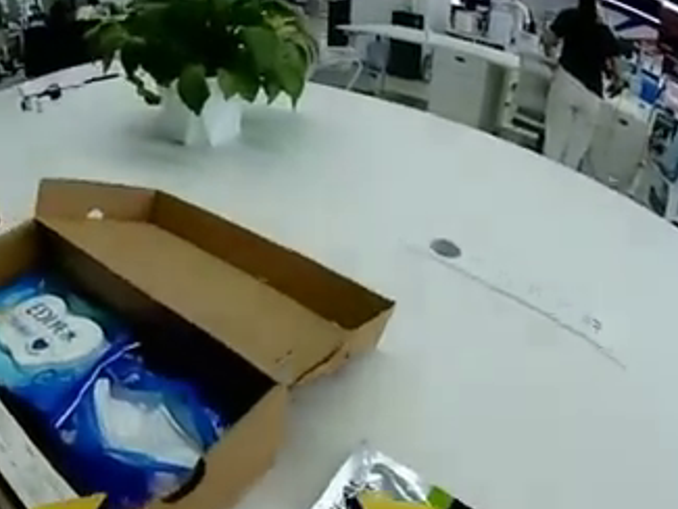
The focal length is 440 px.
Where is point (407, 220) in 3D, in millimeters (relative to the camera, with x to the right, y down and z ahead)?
(92, -46, 580)

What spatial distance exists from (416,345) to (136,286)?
0.246 metres

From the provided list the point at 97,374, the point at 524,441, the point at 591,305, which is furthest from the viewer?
the point at 591,305

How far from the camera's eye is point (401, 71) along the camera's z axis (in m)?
4.663

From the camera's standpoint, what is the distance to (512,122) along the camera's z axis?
2.841 metres

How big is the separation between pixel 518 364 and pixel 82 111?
1.048 metres

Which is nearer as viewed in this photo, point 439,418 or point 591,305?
point 439,418

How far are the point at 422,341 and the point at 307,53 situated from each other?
56.2cm

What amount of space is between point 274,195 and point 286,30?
29.4 cm

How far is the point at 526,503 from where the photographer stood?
0.271 meters

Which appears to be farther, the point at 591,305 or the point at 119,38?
the point at 119,38

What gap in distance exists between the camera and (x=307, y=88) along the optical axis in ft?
3.676

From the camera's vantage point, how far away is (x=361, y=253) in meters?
0.502

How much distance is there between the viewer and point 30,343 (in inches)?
10.71

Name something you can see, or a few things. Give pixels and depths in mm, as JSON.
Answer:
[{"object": "shoe box", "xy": [268, 418], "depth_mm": 224}]

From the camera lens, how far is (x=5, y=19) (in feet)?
13.339

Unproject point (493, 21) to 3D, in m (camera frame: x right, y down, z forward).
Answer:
(2.002, -2.771, 4.546)

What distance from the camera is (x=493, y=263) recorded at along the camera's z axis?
0.523m
